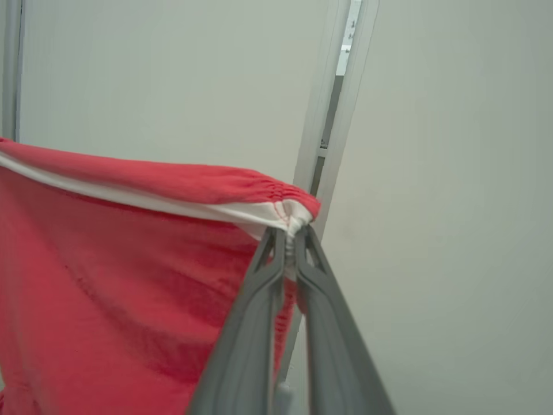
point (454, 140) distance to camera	46.9 cm
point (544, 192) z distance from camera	43.0 cm
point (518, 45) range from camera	42.3 cm
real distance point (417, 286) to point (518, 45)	42.3 cm
